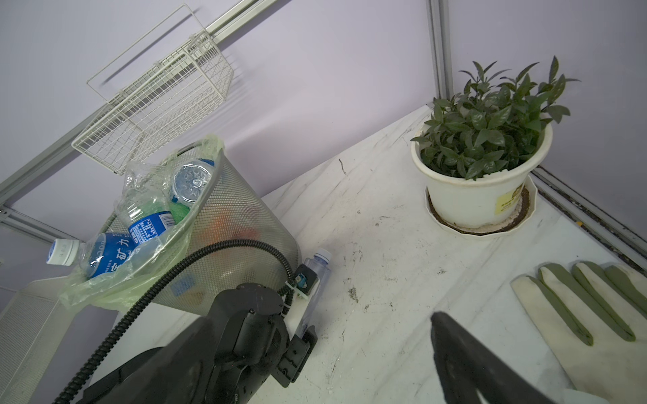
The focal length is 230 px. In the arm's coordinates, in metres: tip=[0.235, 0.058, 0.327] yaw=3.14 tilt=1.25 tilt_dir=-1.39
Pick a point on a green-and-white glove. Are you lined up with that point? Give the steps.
Green-and-white glove: pixel (587, 307)
Spot straight below the gripper: (431, 387)
Error right in the picture ~ 0.199 m
Error up in the picture ~ 0.061 m
Picture right, in the arm's axes = (cos(yaw), sin(yaw)) = (cos(3.14), sin(3.14)) = (-1.000, 0.002)
Picture up, in the arm's axes = (-sin(yaw), cos(yaw)) = (-0.002, -1.000)
Move = error right * picture right + error up * picture up = 0.199 * (-1.000, 0.002) + 0.061 * (-0.002, -1.000) = (-0.199, -0.061) m
New position = tip + move = (0.235, 0.058) + (-0.199, -0.061) = (0.036, -0.003) m
Length of the move = sqrt((-0.199)**2 + (-0.061)**2) = 0.208 m
Lined up (within 0.02 m)? 0.208 >= 0.02, so no
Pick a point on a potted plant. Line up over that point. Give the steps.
Potted plant: pixel (484, 140)
Spot straight below the gripper: (431, 387)
Error right in the picture ~ 0.145 m
Error up in the picture ~ 0.189 m
Picture right, in the arm's axes = (cos(yaw), sin(yaw)) = (cos(3.14), sin(3.14)) = (-1.000, 0.002)
Picture up, in the arm's axes = (-sin(yaw), cos(yaw)) = (-0.002, -1.000)
Move = error right * picture right + error up * picture up = 0.145 * (-1.000, 0.002) + 0.189 * (-0.002, -1.000) = (-0.145, -0.189) m
New position = tip + move = (0.235, 0.058) + (-0.145, -0.189) = (0.090, -0.131) m
Length of the move = sqrt((-0.145)**2 + (-0.189)**2) = 0.238 m
Lined up before moving (within 0.02 m)? 0.238 >= 0.02, so no
